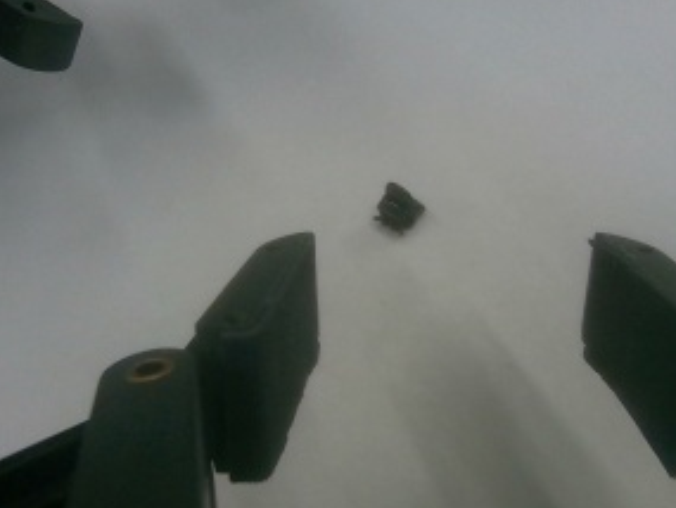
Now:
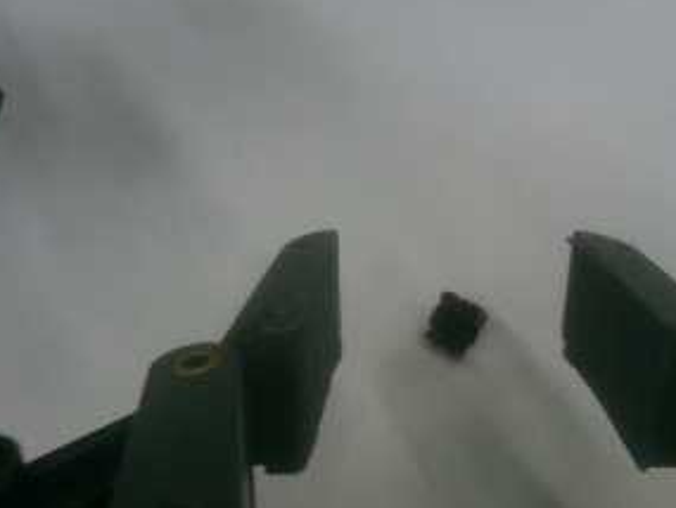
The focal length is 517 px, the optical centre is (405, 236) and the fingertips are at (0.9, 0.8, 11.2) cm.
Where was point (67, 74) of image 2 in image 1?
[125, 41]
